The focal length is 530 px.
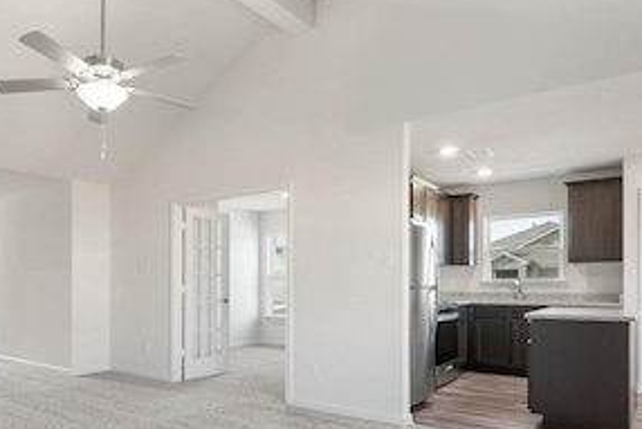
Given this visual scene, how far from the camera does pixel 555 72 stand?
4021mm

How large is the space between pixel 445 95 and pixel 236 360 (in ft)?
15.9

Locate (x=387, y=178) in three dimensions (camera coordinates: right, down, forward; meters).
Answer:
(0.47, -0.25, 4.59)

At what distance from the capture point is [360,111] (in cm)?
475

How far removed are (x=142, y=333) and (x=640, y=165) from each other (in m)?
5.76

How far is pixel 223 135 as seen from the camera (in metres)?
5.62

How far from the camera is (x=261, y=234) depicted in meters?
9.86

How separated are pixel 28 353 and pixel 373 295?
196 inches

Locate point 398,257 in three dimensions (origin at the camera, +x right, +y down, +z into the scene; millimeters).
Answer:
(563, 385, 4460)

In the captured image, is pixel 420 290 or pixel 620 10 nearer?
pixel 620 10

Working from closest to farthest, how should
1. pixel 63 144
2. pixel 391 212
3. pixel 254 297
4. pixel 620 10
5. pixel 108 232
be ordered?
pixel 620 10 < pixel 391 212 < pixel 63 144 < pixel 108 232 < pixel 254 297

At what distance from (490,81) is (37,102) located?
3.89 m

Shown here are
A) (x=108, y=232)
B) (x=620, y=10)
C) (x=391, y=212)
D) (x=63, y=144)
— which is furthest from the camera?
(x=108, y=232)

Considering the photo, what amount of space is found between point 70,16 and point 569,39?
3537mm

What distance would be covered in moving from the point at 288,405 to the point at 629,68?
352cm

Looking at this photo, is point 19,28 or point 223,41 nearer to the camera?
point 19,28

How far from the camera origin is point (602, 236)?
673cm

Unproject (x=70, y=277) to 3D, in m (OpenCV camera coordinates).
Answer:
(-3.15, 0.79, 6.10)

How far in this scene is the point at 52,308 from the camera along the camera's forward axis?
6241 millimetres

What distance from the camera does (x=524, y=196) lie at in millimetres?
7535

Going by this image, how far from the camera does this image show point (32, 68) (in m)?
4.29

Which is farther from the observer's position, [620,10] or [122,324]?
[122,324]

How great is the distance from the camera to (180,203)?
5979 mm
